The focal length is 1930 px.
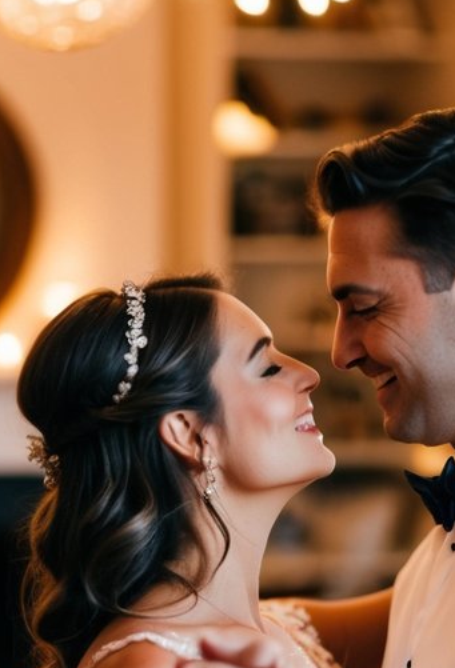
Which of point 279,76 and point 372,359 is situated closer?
point 372,359

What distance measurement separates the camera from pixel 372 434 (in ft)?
22.5

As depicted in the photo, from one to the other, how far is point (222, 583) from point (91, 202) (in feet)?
15.1

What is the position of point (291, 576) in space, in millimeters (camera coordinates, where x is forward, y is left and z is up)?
(6726, -224, -850)

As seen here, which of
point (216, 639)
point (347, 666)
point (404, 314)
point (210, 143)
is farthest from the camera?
point (210, 143)

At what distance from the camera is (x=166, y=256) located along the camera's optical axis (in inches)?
266

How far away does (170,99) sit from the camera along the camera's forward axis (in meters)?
6.86

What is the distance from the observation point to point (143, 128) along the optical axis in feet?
21.9

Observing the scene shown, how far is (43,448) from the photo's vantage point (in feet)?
7.00

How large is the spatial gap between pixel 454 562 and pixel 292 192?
16.4 feet

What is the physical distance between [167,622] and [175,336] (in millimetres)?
303

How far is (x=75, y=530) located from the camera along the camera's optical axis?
2.01m

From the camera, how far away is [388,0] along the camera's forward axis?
6.95 m

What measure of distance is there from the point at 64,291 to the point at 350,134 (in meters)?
1.15

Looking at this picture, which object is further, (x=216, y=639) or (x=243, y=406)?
(x=243, y=406)

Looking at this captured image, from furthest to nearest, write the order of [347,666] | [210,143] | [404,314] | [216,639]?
[210,143], [347,666], [404,314], [216,639]

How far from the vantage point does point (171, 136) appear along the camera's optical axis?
6.87m

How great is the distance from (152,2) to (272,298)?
1131mm

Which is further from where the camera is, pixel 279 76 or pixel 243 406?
pixel 279 76

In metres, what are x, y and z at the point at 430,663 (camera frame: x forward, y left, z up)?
(1.81, -0.19, -0.31)

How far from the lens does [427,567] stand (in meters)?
2.04

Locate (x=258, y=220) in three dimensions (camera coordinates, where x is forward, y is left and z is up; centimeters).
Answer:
(680, -11, 40)

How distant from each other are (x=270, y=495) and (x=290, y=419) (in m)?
0.09
